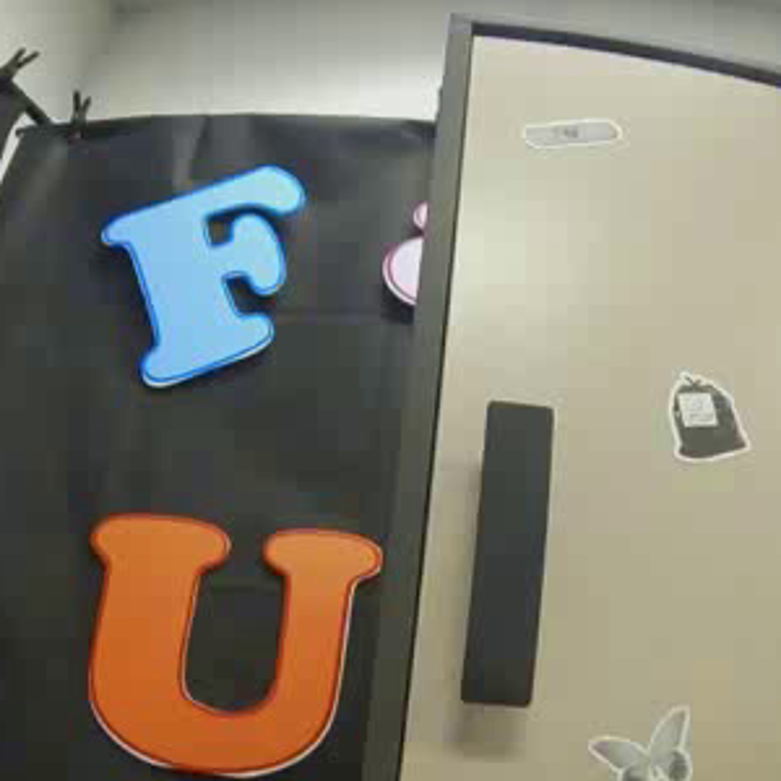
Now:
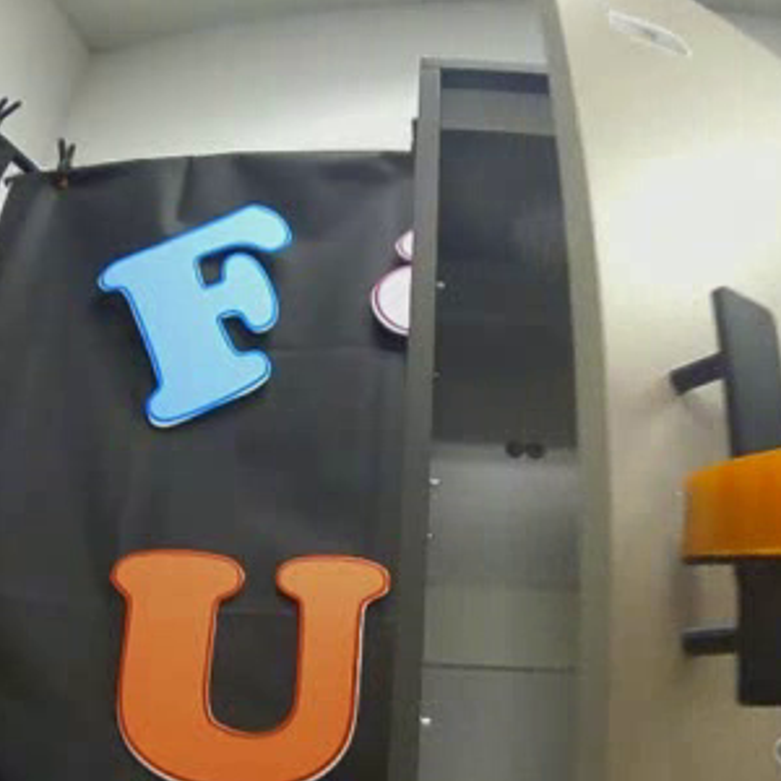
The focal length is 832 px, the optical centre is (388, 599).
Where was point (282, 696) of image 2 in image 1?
[262, 674]
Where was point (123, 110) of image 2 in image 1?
[145, 68]
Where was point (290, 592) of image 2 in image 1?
[277, 565]
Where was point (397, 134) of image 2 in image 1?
[421, 102]
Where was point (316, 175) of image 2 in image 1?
[335, 140]
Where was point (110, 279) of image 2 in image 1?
[114, 234]
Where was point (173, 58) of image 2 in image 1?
[202, 20]
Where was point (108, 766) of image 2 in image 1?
[76, 740]
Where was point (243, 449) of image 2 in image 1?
[238, 414]
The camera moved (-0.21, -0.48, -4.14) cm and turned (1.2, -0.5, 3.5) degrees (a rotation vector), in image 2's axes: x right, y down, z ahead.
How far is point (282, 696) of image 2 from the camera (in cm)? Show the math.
Same point in image 1: (262, 674)
Lens distortion: too large to triangulate
Depth by eye: about 83.3 cm
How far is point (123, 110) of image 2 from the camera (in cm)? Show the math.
Same point in image 1: (145, 68)
Lens distortion: too large to triangulate
Depth by eye: about 152.3 cm
